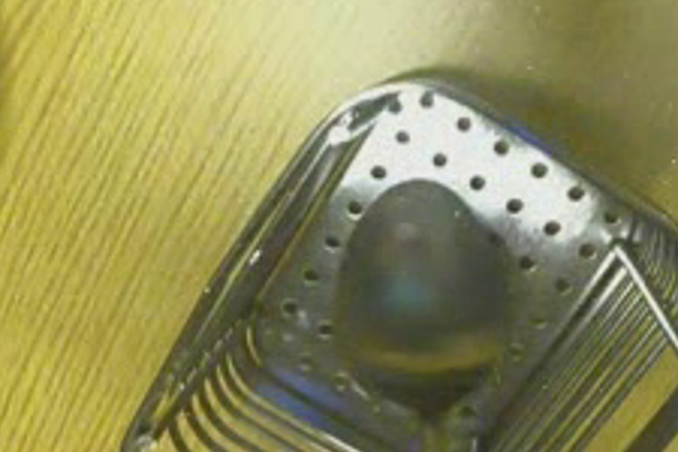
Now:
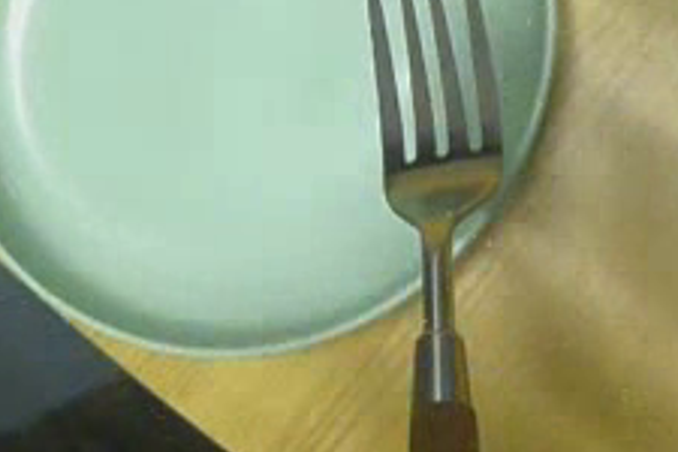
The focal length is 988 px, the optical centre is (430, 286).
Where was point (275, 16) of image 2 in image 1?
out of view
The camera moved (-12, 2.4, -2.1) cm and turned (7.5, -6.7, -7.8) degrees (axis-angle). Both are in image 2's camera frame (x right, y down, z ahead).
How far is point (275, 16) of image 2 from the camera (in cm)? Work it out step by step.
Same point in image 1: out of view, so can't triangulate
Depth by eye ≈ 29.8 cm
